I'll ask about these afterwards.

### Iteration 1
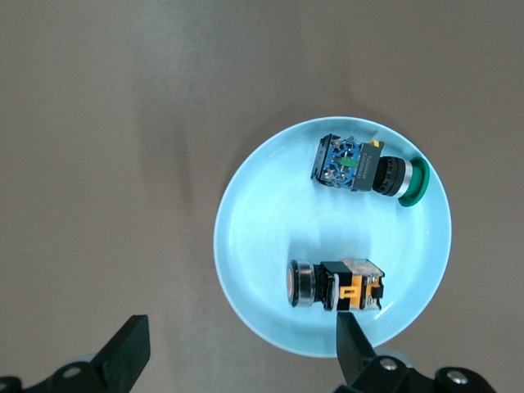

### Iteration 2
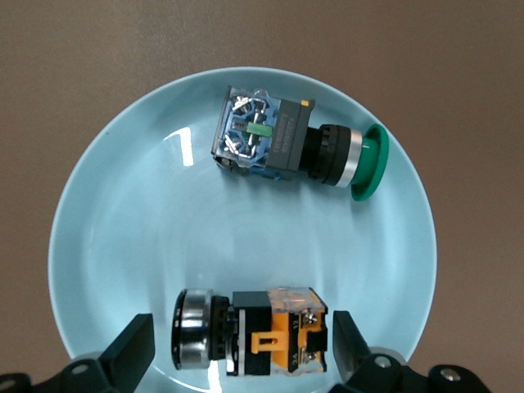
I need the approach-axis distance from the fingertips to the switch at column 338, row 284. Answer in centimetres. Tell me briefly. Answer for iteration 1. 6 cm in the pointing direction.
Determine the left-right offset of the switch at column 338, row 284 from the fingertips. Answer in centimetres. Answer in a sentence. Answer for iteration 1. It's 6 cm right.
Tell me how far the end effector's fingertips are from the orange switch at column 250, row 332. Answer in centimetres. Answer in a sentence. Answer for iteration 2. I estimate 3 cm.
